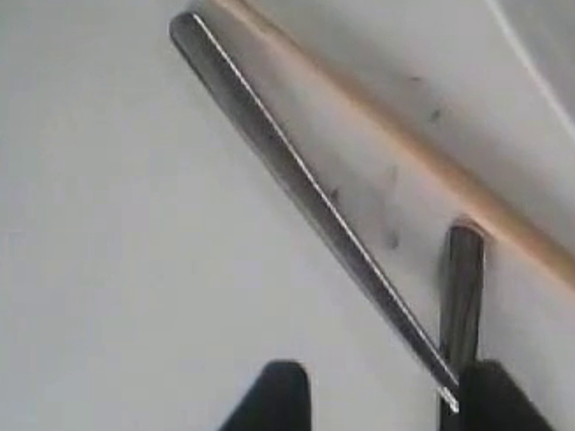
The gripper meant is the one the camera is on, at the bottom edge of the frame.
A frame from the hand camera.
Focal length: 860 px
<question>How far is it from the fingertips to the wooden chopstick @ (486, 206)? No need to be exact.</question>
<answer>Close to 11cm.</answer>
